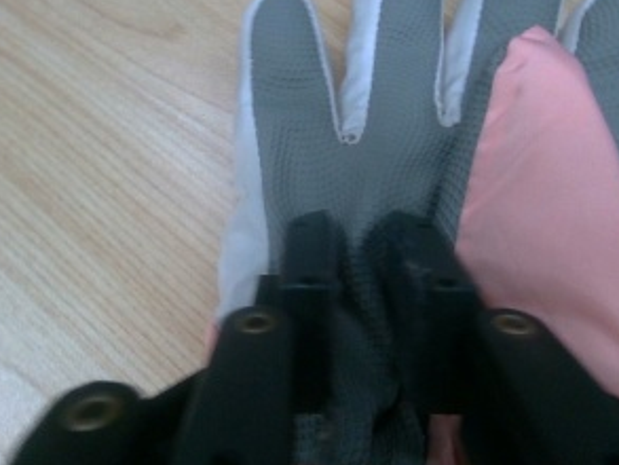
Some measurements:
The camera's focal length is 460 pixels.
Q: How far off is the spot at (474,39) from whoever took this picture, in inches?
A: 4.2
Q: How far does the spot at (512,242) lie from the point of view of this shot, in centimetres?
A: 9.5
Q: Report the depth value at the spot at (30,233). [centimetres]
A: 12.3
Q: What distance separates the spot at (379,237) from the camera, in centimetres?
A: 9.9
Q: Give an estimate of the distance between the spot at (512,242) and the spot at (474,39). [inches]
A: 1.9
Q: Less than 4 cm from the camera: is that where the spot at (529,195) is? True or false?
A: False.
